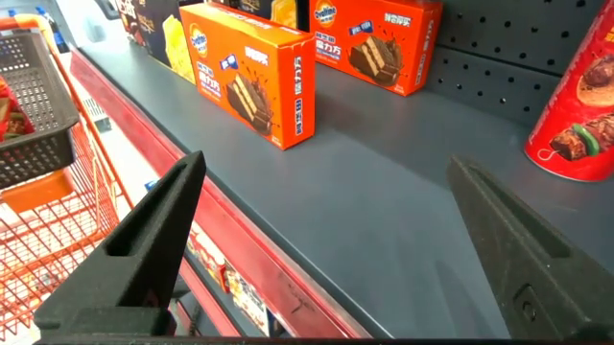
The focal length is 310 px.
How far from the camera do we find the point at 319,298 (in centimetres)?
22.3

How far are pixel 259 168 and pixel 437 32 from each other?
11.68 inches

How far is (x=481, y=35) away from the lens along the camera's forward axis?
375 mm

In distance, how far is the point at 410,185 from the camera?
291 millimetres

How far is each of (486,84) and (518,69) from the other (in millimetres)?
36

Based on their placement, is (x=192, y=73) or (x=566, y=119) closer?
(x=566, y=119)

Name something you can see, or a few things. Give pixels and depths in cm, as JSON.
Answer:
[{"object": "grey shelf board", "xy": [385, 230], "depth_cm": 25.4}]

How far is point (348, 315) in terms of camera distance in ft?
0.69

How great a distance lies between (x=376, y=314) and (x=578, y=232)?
0.633 ft

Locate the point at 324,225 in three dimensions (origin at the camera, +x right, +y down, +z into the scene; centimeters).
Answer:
(1.5, 4.3, 25.8)

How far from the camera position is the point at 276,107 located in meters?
0.31

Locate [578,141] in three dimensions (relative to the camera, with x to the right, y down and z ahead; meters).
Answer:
(0.250, -0.029, 0.287)

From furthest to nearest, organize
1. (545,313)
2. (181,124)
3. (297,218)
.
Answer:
(181,124) → (297,218) → (545,313)

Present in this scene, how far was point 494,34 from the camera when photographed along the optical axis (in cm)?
36.5

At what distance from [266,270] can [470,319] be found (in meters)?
0.15

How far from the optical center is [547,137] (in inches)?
12.10

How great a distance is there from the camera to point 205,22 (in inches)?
13.37

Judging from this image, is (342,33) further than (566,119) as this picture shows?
Yes
